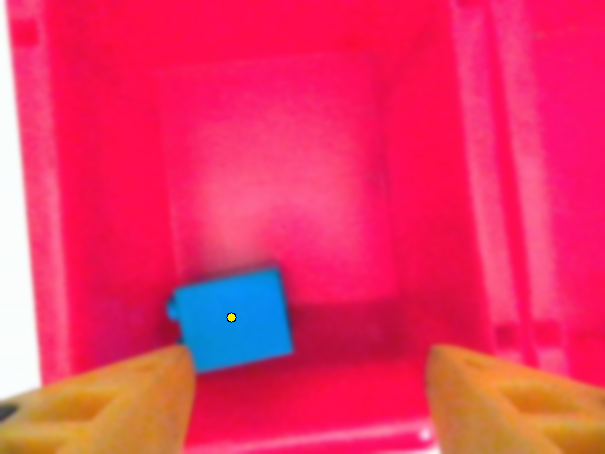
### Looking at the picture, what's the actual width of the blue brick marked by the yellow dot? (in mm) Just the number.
39

